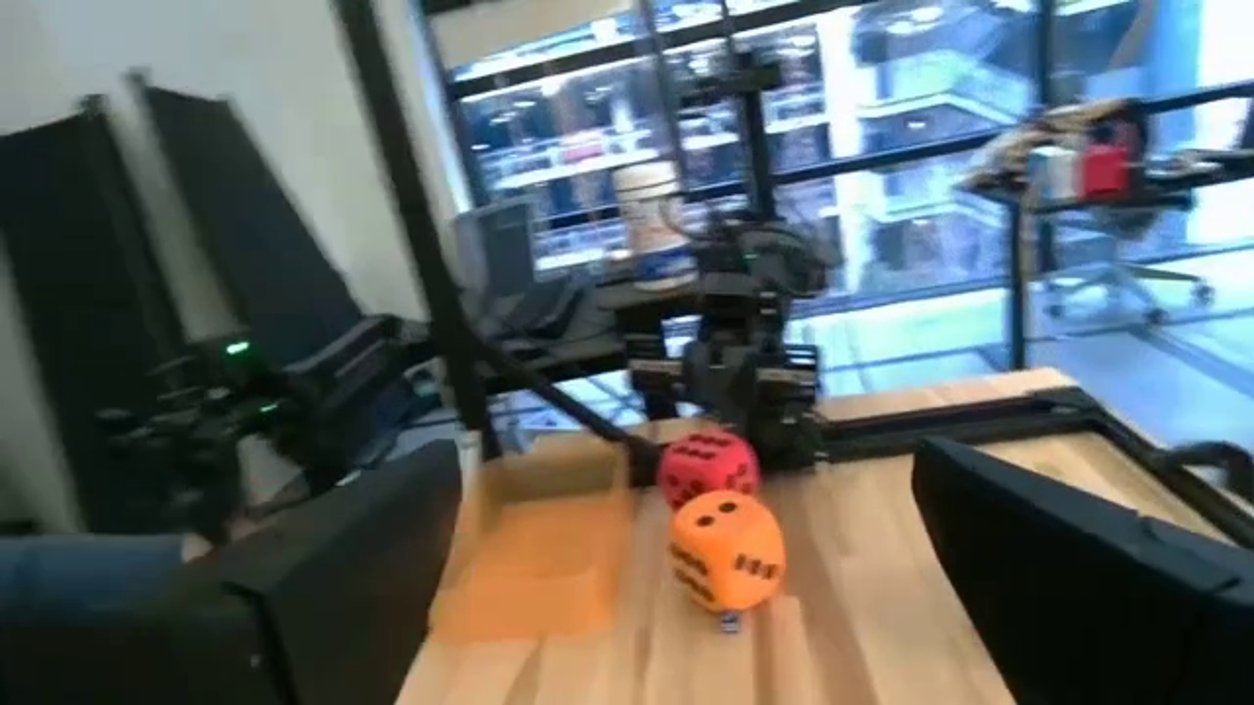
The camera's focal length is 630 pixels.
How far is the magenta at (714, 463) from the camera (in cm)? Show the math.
Physical size ≈ 11.0 cm
Edge pixels: (657, 475), (756, 456)
Apparent size = √((756 - 657)² + (475 - 456)²) = 101 px
Distance from the camera = focal length × physical size / apparent size = 630 × 11.0 / 101 = 68.6 cm
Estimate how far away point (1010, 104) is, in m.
3.239
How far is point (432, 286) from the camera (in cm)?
74.1
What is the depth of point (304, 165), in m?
2.871
